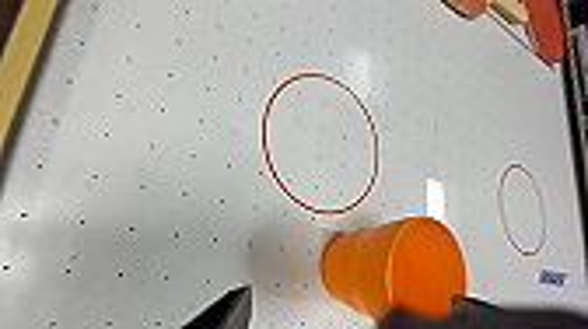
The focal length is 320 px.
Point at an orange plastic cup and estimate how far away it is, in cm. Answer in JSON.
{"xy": [383, 271], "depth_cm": 18.3}
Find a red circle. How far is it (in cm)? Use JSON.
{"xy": [306, 75], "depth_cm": 27.7}
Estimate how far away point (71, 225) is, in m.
0.172
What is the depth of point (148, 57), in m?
0.209
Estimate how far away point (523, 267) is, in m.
0.408
